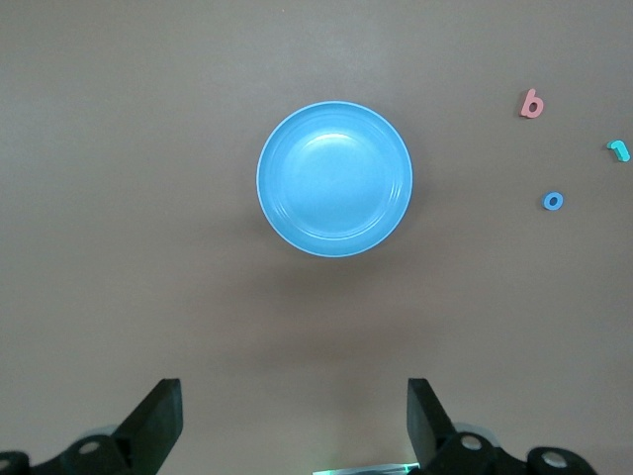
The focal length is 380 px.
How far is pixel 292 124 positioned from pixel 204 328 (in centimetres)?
32.3

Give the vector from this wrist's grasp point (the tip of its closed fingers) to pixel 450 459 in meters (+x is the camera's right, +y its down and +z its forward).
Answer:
(0.044, -0.006, -0.066)

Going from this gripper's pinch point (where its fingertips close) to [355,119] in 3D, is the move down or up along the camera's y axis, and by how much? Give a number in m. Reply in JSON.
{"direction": "up", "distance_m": 0.215}

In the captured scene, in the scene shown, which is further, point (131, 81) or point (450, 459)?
point (131, 81)

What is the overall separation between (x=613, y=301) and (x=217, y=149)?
0.600 m

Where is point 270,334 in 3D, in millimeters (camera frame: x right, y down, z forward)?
(-73, 139, 573)

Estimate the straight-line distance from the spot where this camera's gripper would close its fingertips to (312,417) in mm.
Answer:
501

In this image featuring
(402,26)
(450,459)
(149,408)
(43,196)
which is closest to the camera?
(450,459)

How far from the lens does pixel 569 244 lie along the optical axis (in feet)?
1.737

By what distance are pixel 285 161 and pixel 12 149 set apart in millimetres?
361

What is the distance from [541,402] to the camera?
0.603 metres

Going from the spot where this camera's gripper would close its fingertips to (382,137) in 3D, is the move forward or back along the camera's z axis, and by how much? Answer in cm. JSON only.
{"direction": "forward", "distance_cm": 31.6}

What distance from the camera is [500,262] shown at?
0.538 metres

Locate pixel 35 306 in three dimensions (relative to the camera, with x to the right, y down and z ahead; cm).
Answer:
(-42.3, 9.6, 56.5)

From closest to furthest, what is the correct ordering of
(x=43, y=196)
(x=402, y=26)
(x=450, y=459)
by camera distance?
(x=450, y=459), (x=402, y=26), (x=43, y=196)

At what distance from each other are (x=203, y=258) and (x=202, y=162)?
0.438ft

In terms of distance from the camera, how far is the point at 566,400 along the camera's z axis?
602 millimetres

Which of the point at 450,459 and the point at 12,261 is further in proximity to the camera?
the point at 12,261

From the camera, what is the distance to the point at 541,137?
1.608ft

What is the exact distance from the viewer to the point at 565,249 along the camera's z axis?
53.2 centimetres

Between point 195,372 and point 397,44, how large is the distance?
0.544 meters

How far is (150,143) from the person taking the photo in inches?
19.54

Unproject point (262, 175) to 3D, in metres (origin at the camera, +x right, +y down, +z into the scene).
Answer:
(-0.072, -0.084, 0.485)

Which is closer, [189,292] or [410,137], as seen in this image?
[410,137]

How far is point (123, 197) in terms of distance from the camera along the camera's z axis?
1.696 ft

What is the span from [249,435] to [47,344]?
0.345m

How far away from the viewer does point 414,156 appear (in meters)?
0.500
